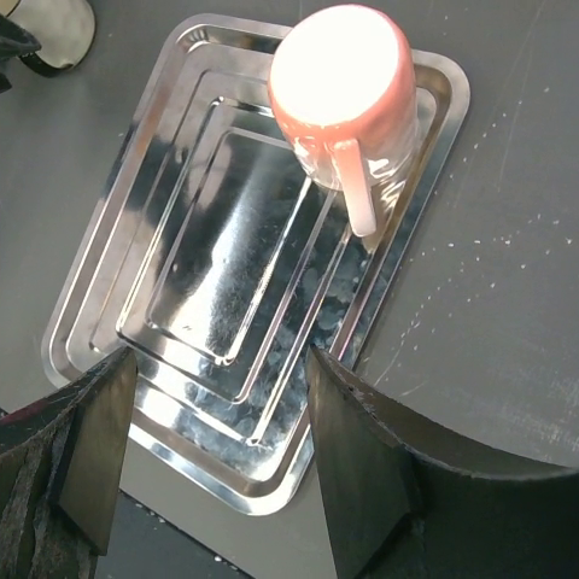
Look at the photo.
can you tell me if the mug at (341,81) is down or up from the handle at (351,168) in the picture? up
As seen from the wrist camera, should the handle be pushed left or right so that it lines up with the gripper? left
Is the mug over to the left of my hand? no
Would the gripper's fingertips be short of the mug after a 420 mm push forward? no
